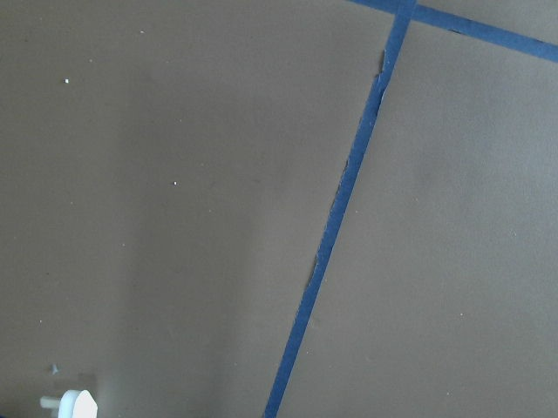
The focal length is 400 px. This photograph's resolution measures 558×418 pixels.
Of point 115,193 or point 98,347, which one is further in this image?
point 98,347

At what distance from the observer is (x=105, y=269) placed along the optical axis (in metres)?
0.308

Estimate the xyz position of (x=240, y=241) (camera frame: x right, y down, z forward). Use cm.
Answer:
(-2.9, 2.5, 29.8)

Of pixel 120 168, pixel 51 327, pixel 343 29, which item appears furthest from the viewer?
pixel 51 327

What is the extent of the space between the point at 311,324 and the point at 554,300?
17.6 centimetres

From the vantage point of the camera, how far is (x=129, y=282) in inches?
12.14

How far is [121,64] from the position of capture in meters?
0.283

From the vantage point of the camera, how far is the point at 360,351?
0.305 meters

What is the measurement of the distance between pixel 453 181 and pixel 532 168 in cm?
5.3

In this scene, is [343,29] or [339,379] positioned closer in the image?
[343,29]

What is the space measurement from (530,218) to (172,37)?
0.920ft

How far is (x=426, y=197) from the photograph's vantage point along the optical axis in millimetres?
284

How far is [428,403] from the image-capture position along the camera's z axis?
30.8 centimetres

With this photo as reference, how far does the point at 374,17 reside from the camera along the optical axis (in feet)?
0.880

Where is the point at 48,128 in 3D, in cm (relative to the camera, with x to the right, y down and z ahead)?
(-16.8, -5.8, 29.3)

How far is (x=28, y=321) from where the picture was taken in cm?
31.9

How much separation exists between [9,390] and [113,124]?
9.39 inches

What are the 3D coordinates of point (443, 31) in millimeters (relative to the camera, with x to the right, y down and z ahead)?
(109, -117, 267)

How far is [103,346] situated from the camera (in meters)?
0.318

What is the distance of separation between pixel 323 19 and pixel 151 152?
15.2 cm

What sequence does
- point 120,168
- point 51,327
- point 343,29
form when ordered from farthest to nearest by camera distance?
point 51,327 > point 120,168 > point 343,29

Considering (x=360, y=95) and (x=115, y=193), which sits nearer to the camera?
(x=360, y=95)

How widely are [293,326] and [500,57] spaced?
238 mm
